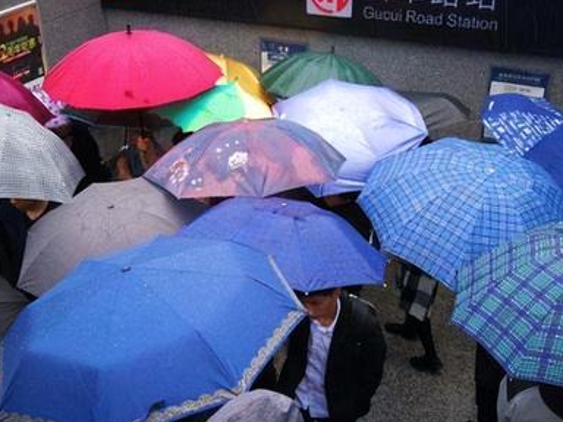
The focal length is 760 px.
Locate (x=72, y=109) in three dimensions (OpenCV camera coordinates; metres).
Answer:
(-1.64, -0.80, 5.93)

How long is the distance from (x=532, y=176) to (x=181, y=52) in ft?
9.06

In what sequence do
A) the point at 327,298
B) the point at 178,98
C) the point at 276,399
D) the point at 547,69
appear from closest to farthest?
the point at 276,399 → the point at 327,298 → the point at 178,98 → the point at 547,69

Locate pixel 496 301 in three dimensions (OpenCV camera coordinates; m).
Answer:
(0.91, 0.38, 3.25)

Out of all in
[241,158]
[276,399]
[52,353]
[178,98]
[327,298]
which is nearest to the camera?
[276,399]

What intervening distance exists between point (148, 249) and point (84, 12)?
527 centimetres

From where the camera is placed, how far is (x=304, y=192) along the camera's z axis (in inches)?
201

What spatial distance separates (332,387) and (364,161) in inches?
69.5

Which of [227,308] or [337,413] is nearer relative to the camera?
[227,308]

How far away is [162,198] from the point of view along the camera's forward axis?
14.6ft

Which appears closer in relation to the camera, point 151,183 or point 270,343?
point 270,343

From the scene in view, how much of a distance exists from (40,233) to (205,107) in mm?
1834

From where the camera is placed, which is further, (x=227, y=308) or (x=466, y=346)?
(x=466, y=346)

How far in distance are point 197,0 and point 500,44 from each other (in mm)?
2981

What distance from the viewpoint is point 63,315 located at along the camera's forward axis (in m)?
2.94

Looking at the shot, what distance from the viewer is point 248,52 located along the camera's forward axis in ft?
25.3

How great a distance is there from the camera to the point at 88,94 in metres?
5.30

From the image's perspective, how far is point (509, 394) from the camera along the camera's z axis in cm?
344

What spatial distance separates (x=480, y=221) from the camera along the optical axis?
3975 millimetres

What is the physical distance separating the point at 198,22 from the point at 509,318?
18.0 ft

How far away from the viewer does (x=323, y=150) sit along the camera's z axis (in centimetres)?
461

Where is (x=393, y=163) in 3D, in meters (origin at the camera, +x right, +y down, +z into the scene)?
(0.68, -0.29, 4.62)

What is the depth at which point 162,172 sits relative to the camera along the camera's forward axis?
457 centimetres
